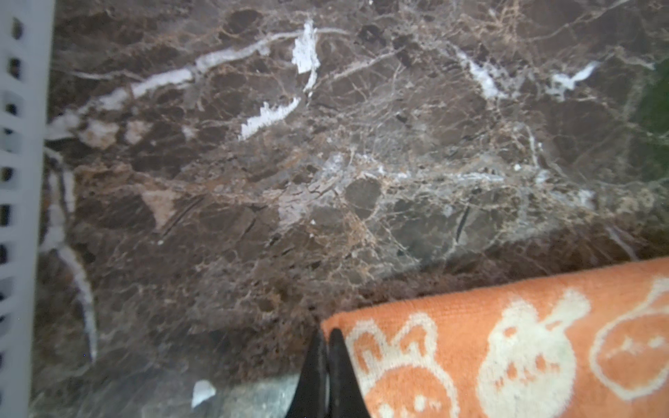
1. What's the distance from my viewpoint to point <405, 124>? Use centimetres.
10.8 cm
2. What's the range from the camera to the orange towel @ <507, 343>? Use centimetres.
10.4 cm
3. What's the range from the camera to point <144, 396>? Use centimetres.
9.5 cm
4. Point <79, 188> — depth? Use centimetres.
9.3 cm
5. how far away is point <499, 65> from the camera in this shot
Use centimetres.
11.3 cm
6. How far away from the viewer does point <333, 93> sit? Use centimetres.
10.4 cm
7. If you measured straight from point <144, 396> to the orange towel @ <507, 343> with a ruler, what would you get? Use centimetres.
15.6 cm
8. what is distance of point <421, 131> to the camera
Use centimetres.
10.8 cm
